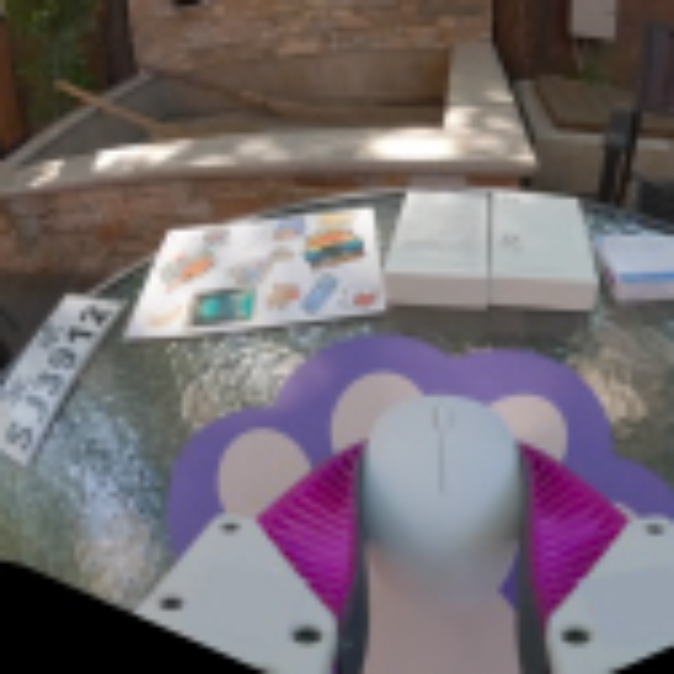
If I drew a straight line from the surface at (x=537, y=82) to the surface at (x=259, y=152), how long would it be? -> 182 cm
What depth would a depth sensor at the camera report for the surface at (x=403, y=66)? -> 256 cm
Say the depth of the surface at (x=537, y=82). -> 216 cm
I'm wondering how far the surface at (x=403, y=66) is from the surface at (x=516, y=270). -> 280 cm
In this image, is the surface at (x=510, y=200) over 24 cm away from the camera? (yes/no) -> yes
Tell me the distance from the camera to the surface at (x=516, y=270). -> 30 cm
How far from the camera would you say the surface at (x=120, y=575) is? -> 22 cm
